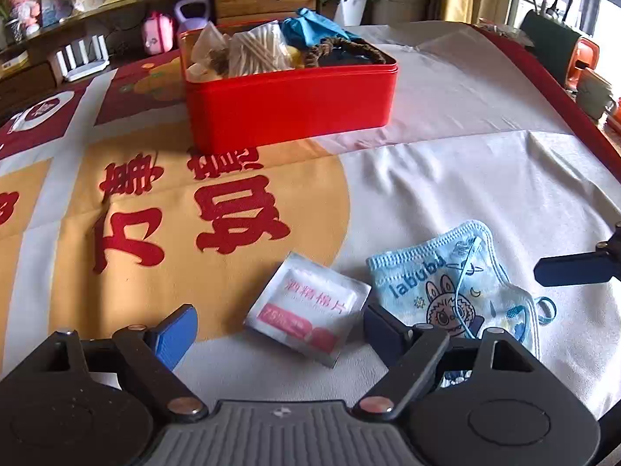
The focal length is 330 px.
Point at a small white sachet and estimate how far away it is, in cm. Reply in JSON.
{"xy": [306, 312], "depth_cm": 15.2}
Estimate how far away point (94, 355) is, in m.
0.083
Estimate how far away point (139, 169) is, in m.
0.237
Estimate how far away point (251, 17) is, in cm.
129.0
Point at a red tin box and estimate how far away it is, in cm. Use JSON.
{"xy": [289, 106], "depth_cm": 23.5}
